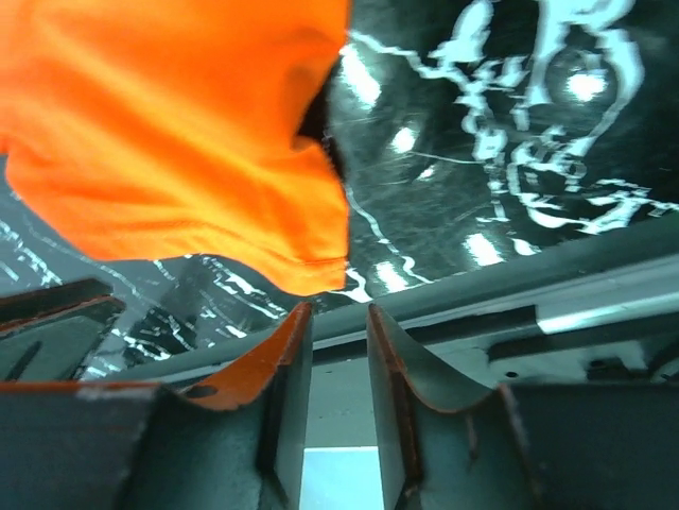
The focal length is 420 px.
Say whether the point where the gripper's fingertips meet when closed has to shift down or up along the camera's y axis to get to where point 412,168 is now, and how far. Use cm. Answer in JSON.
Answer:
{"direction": "up", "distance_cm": 5.3}

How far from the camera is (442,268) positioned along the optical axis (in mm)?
188

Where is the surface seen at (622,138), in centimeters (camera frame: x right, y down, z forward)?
(8.6, -3.7, 12.8)

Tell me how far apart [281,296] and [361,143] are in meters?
0.113

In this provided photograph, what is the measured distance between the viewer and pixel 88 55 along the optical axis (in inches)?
5.55

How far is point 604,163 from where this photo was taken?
13.4cm

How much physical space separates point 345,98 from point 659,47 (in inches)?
3.50

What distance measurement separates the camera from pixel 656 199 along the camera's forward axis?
5.46 inches

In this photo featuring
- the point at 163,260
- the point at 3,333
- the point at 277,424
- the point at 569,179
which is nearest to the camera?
the point at 277,424

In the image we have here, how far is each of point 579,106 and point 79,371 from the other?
23.7 cm

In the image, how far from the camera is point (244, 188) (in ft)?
0.563

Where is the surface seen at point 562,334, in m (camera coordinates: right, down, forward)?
(0.105, 0.036, 0.198)

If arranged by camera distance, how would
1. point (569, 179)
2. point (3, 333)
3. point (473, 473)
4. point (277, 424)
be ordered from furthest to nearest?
point (3, 333) → point (569, 179) → point (277, 424) → point (473, 473)

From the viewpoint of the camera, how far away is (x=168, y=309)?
281 millimetres

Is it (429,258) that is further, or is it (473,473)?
(429,258)

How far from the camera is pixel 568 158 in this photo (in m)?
0.137

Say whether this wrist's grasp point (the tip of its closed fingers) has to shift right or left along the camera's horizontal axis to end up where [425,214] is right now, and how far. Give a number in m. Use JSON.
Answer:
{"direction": "right", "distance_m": 0.035}

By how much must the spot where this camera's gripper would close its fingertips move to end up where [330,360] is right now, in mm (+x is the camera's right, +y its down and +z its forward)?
(-7, 48, 128)

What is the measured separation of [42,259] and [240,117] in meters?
0.231

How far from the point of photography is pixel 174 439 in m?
0.041

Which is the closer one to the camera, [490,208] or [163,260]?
[490,208]

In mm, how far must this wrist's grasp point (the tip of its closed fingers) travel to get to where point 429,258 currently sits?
57

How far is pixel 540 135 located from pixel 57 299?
21.4cm

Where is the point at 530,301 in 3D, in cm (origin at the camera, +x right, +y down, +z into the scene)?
(9.3, 2.1, 20.6)

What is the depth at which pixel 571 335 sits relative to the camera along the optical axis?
0.195m
